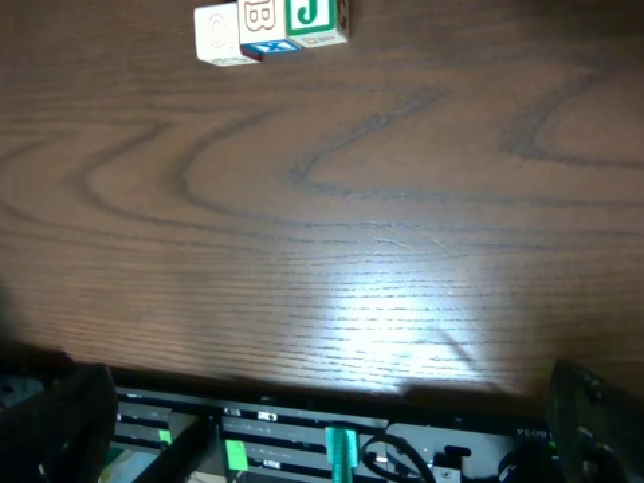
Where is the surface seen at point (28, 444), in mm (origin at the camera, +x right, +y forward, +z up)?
(-47, 69, -32)

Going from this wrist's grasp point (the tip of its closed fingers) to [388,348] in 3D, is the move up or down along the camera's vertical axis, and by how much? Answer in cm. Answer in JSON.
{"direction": "down", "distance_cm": 3.9}

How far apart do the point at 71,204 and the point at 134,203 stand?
0.213ft

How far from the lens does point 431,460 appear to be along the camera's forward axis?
27.9 centimetres

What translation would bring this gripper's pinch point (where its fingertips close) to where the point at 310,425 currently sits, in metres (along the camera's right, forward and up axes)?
(-0.008, 0.215, -0.097)

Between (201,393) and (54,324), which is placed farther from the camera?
(54,324)

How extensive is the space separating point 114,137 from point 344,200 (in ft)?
0.621

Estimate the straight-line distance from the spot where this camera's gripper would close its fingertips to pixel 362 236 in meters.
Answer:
0.200

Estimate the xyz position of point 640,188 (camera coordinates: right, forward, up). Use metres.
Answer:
(0.175, 0.237, 0.029)

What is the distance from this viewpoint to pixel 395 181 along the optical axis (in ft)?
0.908

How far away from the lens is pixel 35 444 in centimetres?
7.0

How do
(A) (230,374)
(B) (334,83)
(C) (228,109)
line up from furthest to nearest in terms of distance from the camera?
(A) (230,374) > (C) (228,109) > (B) (334,83)

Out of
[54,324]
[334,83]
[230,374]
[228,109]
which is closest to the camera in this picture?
[334,83]

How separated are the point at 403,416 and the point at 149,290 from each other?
0.219 meters

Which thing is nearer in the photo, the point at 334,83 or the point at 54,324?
the point at 334,83

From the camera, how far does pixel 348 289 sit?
300 millimetres

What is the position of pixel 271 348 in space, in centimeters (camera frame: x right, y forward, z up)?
(-3.8, 32.8, -8.0)

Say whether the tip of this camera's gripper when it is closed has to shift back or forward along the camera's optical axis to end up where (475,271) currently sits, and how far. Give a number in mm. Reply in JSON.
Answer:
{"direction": "forward", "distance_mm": 177}

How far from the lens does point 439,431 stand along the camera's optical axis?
0.271 metres

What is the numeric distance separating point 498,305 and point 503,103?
121 millimetres

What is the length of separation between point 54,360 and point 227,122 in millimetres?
285

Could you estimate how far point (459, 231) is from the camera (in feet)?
0.886

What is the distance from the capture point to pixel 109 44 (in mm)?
322

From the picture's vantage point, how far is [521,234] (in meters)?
0.260

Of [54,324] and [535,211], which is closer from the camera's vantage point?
[535,211]

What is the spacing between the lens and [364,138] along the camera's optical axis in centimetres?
27.7

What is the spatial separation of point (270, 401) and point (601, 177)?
0.263m
